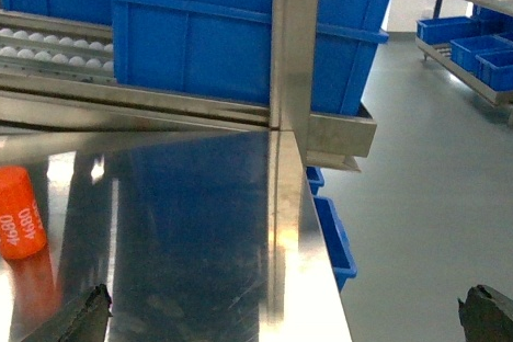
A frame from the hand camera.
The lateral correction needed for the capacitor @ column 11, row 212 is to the left.
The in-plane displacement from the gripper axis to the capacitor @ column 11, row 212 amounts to 23cm to the left and 15cm down.
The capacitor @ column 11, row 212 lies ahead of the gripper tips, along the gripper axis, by 27cm.
